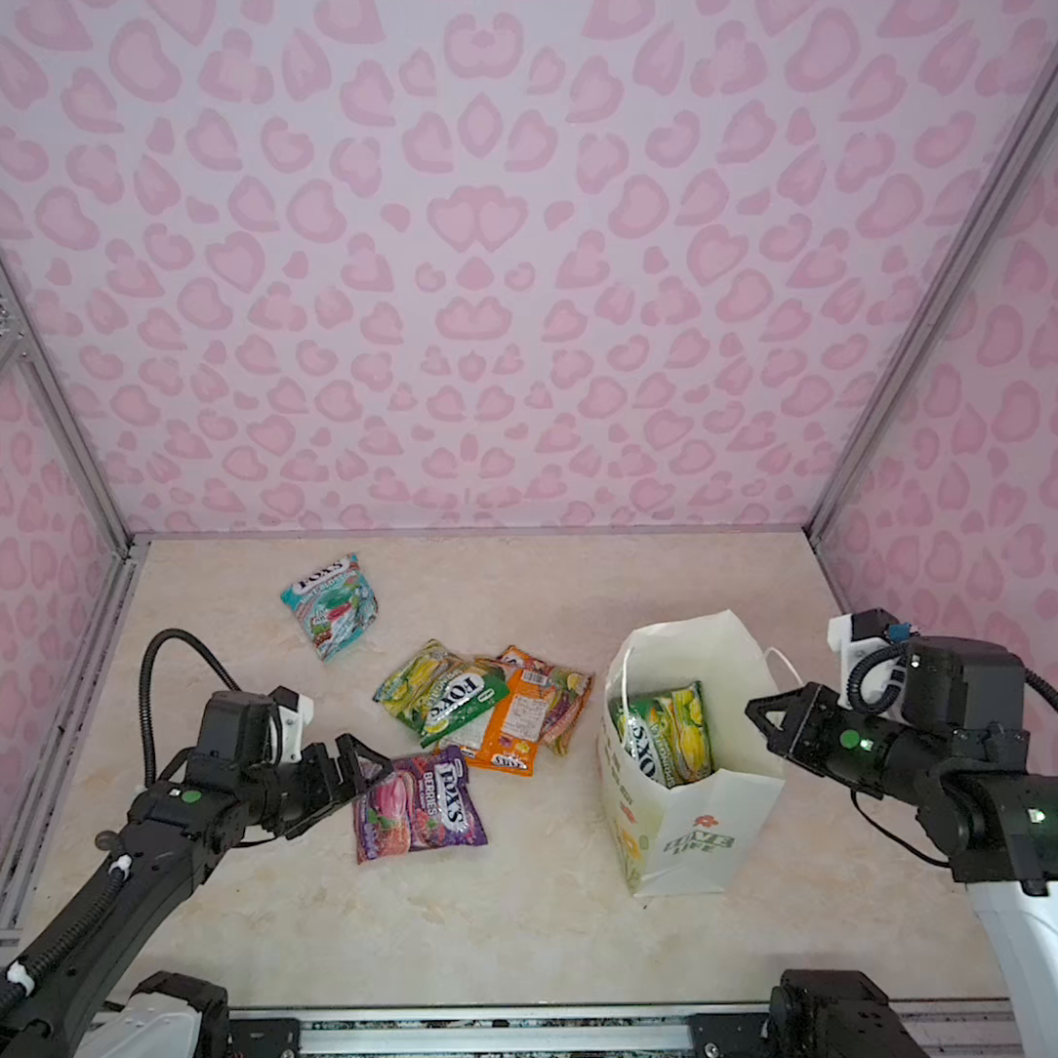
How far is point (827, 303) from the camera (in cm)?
96.9
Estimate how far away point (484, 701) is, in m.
0.964
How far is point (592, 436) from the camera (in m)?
1.126
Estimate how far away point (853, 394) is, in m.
1.076
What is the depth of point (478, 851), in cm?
88.5
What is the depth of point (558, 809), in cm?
92.3
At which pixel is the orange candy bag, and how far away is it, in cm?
(540, 705), 96.4 cm
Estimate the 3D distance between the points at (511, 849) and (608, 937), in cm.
14.4
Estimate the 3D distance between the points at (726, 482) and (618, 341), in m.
0.340
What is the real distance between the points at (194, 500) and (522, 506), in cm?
54.4
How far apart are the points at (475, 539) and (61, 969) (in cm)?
89.6
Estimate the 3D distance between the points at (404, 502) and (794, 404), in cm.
61.5
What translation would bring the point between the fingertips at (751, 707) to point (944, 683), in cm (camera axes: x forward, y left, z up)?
-19.5, -4.8, 4.6
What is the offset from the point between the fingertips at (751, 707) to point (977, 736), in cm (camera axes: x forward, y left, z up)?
-21.3, -5.7, 1.3
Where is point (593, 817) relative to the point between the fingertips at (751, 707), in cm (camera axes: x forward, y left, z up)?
21.5, 10.3, -17.1
